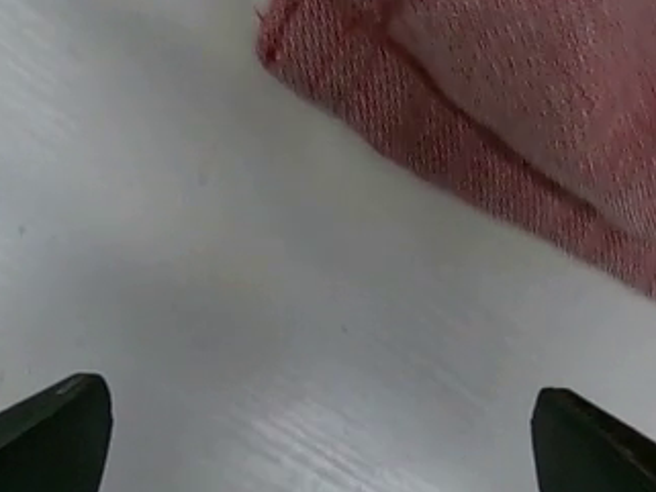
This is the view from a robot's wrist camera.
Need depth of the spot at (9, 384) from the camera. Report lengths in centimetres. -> about 18.9 centimetres
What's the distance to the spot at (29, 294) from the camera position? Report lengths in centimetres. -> about 18.3 centimetres
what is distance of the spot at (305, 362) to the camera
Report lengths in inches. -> about 7.8 inches
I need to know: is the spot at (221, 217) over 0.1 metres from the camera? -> yes
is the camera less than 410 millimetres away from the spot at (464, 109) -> yes
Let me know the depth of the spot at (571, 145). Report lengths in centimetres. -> about 15.5 centimetres
